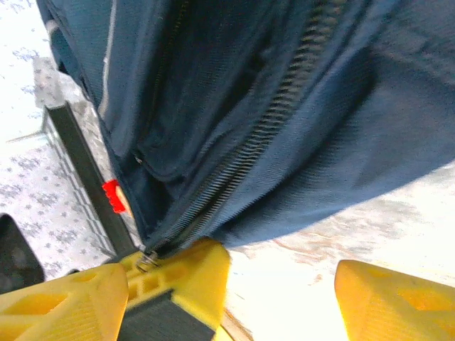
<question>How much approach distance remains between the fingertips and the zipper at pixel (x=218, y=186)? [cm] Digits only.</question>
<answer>2.0</answer>
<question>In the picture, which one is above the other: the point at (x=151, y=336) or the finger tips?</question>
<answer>The finger tips.</answer>
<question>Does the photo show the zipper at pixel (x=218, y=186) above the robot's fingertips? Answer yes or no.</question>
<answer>Yes.</answer>
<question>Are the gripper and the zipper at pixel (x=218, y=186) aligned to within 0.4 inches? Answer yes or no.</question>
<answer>No.</answer>
